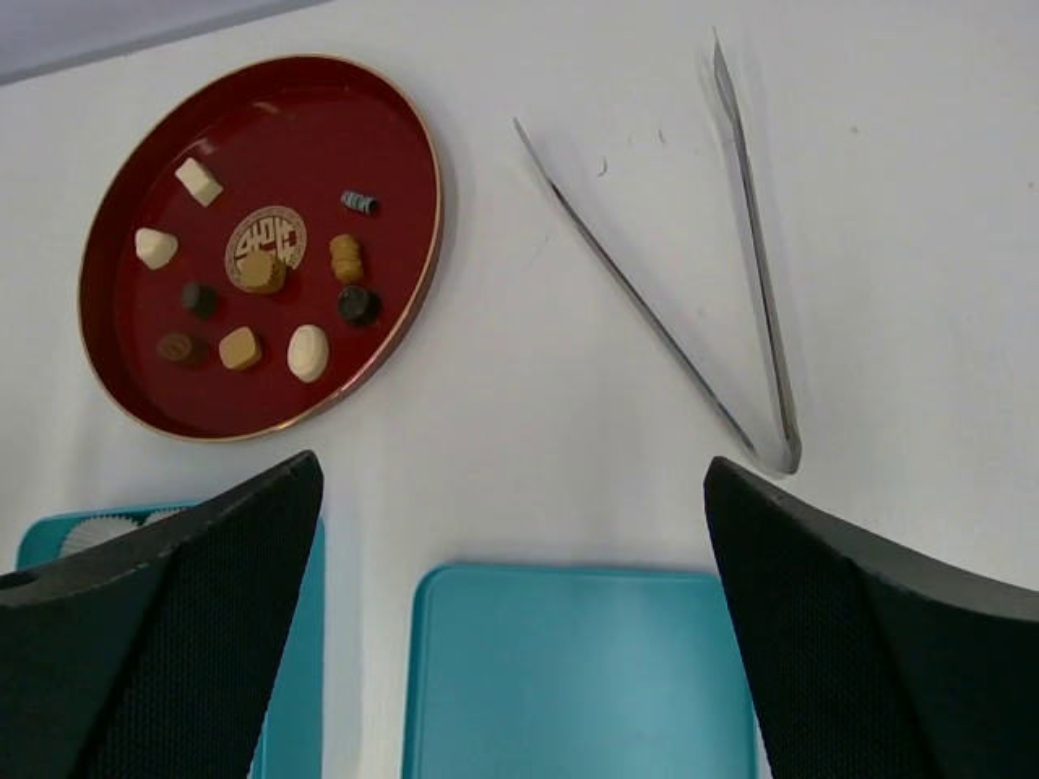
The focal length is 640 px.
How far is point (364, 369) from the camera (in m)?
0.392
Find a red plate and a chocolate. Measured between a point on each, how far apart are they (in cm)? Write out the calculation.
Red plate: at (325, 163), depth ≈ 47.4 cm
Chocolate: at (309, 352), depth ≈ 41.9 cm
Offset in the image plane ≈ 14.5 cm
Depth offset = 47.4 − 41.9 = 5.5 cm
Total distance = √(offset in the image plane² + depth offset²) = √(14.5² + 5.5²) = 15.5 cm
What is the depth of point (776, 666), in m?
0.108
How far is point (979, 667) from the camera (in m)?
0.061
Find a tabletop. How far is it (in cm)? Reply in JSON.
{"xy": [487, 406], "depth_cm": 39.1}
